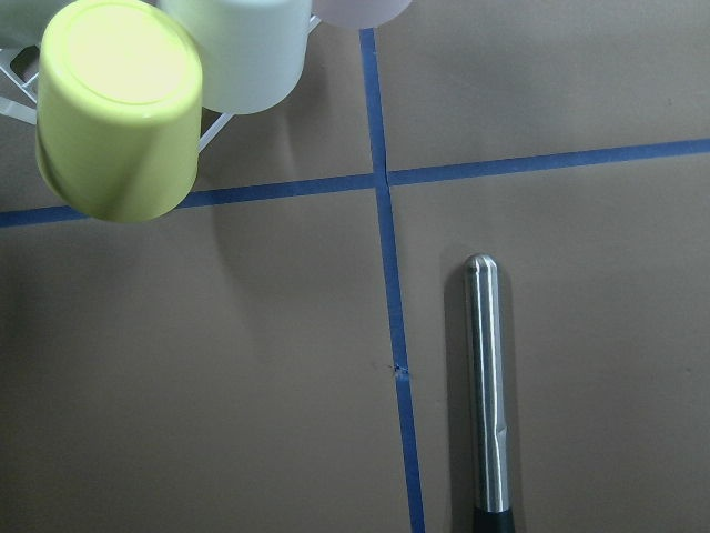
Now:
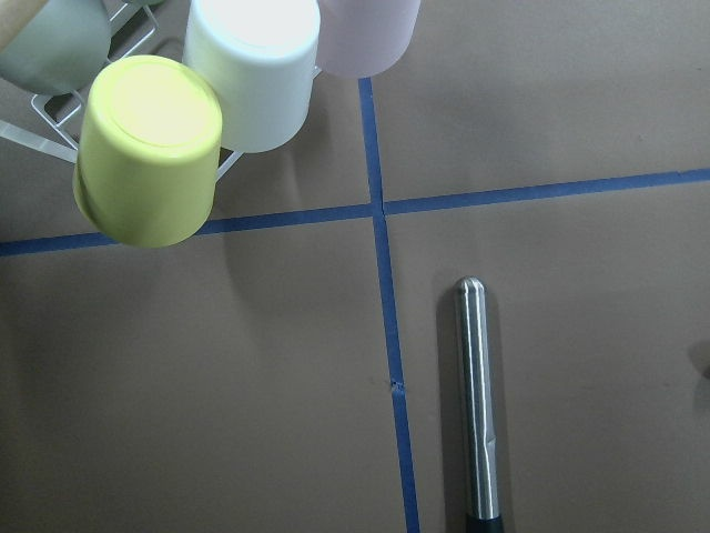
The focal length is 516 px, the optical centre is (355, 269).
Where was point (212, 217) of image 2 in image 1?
[197, 187]
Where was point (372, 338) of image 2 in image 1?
[374, 320]
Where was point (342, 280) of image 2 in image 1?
[342, 257]
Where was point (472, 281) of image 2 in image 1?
[483, 259]
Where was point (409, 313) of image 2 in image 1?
[415, 293]
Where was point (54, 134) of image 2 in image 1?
[22, 96]
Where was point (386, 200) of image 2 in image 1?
[390, 169]
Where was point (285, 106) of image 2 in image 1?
[277, 58]
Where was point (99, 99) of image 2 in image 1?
[53, 48]
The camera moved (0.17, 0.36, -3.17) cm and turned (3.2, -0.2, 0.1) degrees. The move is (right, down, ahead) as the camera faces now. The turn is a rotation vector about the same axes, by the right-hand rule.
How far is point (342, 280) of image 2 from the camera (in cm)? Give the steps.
In image 1: (342, 257)
Lens distortion: small
Without the rotation = (342, 257) rotated by (-3.2, 0.2, -0.1) degrees = (344, 286)
Disparity in y = 286 − 280 = 6 px, too small to triangulate
Estimated depth ≈ 38.3 cm
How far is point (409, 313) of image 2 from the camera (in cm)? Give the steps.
In image 1: (415, 293)
Lens distortion: small
Without the rotation = (415, 293) rotated by (-3.2, 0.2, -0.1) degrees = (417, 322)
Disparity in y = 322 − 313 = 9 px, too small to triangulate
Estimated depth ≈ 38.6 cm
